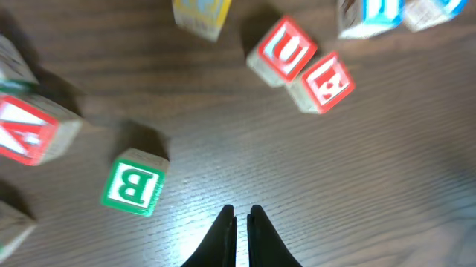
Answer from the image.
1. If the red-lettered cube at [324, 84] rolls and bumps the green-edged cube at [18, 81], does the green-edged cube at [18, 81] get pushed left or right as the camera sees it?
left
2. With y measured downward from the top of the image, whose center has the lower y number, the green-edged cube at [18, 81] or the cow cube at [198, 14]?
the cow cube
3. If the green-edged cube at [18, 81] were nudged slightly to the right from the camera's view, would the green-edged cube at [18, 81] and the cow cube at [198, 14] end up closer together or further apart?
closer together
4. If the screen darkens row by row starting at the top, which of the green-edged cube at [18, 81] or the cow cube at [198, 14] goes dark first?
the cow cube
